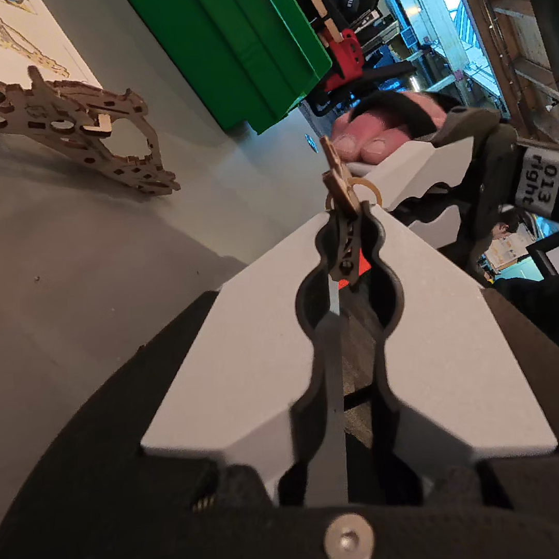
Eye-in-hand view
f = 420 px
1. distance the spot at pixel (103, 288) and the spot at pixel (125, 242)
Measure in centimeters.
It's about 3.4 cm.
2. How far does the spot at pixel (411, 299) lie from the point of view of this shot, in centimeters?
The depth is 8.8 cm.
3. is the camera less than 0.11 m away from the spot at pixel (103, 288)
no
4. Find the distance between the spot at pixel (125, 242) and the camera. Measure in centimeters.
22.7 cm from the camera.
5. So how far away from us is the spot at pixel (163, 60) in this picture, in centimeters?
Around 35.8 cm.
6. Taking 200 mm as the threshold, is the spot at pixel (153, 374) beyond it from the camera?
no
